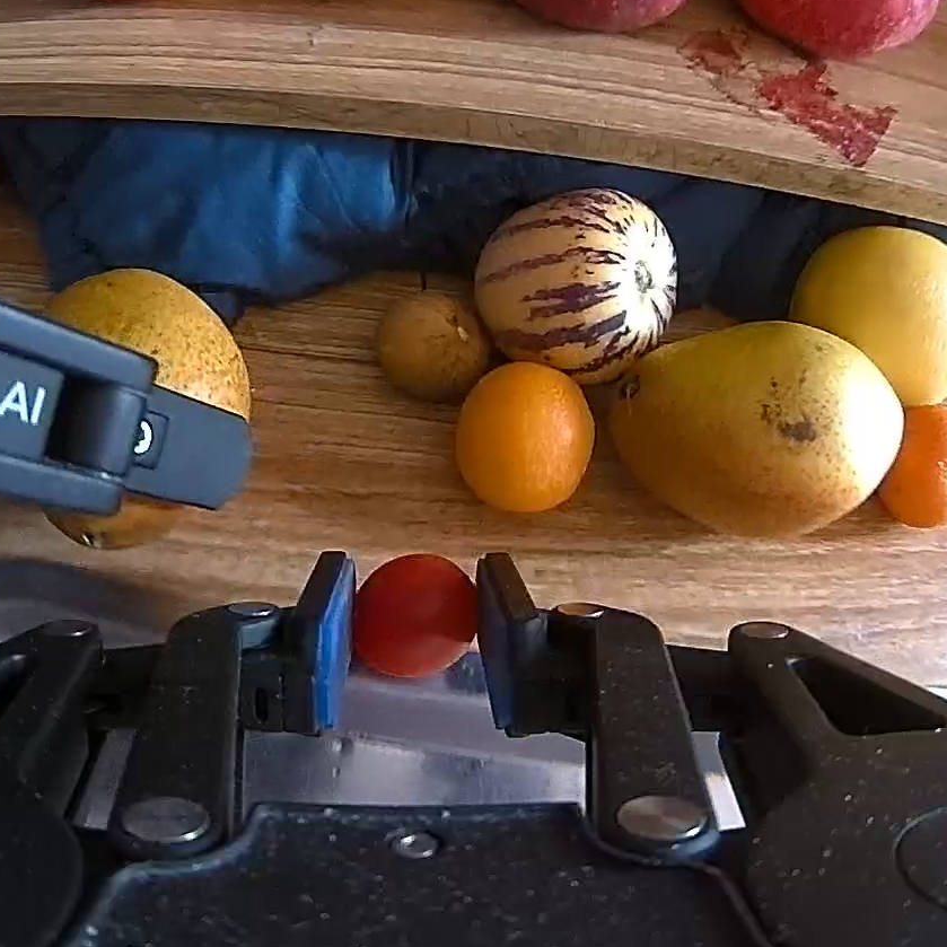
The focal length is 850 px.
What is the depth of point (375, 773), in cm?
16.6
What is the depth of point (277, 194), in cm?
21.4
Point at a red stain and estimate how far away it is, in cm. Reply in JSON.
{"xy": [799, 91], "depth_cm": 21.4}
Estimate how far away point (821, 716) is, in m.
0.07
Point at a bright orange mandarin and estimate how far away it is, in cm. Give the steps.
Pixel: (524, 437)
Edge pixels: (509, 513), (539, 363)
Span in pixels = √((539 - 509)² + (513 - 363)²) = 153 px
Real span ≈ 3.5 cm
Depth = focal length · real span / span in pixels = 850 · 3.5 / 153 = 19.4 cm
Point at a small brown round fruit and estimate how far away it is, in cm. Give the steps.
Pixel: (432, 344)
Edge pixels: (383, 372), (483, 323)
Span in pixels = √((483 - 383)² + (372 - 323)²) = 111 px
Real span ≈ 2.9 cm
Depth = focal length · real span / span in pixels = 850 · 2.9 / 111 = 22.2 cm
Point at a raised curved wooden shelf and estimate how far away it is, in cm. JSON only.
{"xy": [291, 70], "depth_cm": 19.9}
